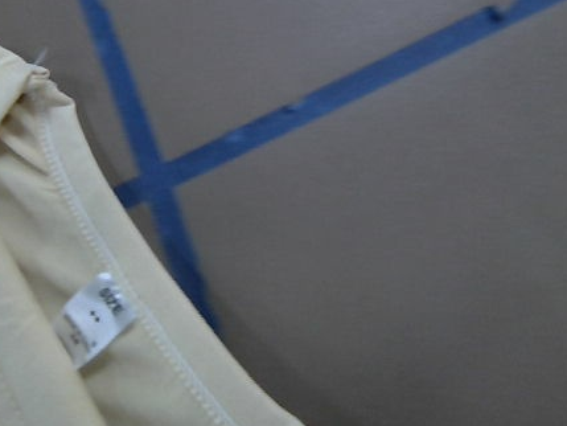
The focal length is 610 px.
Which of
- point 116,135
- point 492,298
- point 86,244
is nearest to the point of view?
point 492,298

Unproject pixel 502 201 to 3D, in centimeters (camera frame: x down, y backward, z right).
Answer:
(-0.4, -18.8, 6.7)

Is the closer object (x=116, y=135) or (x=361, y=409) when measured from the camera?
(x=361, y=409)

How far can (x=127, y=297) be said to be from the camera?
0.636 ft

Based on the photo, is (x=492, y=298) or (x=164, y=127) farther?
(x=164, y=127)

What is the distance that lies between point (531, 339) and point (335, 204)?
0.070 meters

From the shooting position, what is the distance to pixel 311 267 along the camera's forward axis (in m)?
0.194

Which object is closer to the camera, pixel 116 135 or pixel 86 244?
pixel 86 244

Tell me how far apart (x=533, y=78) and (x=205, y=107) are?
0.111 meters

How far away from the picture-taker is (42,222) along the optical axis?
21.0 centimetres

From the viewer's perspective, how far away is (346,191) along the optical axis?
199mm

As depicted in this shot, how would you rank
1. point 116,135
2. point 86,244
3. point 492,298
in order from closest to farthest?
point 492,298 < point 86,244 < point 116,135

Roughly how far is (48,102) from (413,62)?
133 mm

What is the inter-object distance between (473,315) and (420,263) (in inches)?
0.82

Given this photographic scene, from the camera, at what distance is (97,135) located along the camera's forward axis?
0.739 ft

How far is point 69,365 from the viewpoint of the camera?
0.624 feet

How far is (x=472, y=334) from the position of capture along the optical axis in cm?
17.9

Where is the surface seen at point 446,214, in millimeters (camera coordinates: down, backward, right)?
(1, -191, 50)

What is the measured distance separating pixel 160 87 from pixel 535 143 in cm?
13.2

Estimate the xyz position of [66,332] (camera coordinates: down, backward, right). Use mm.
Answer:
(38, -200, -70)

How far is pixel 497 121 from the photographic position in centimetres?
19.5

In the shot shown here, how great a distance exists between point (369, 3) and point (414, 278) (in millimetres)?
100

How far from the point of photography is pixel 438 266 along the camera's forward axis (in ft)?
0.611
